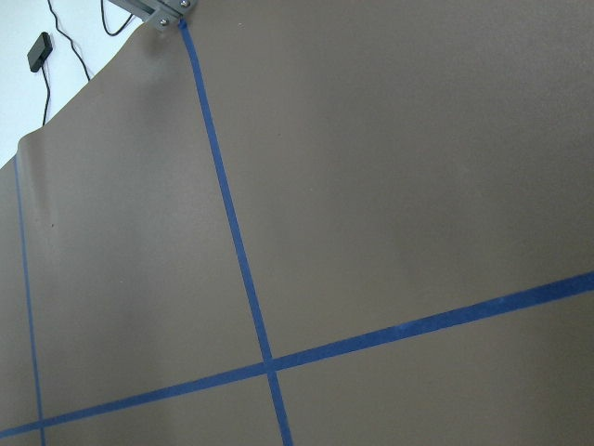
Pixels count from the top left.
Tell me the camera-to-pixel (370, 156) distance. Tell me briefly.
It's about 32.5 centimetres away.

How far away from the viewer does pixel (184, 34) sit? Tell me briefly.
Looks like 45.6 centimetres.

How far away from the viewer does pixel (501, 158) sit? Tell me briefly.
That's 27.4 centimetres.

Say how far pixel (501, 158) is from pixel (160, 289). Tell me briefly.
Best guess: 34.4 centimetres.

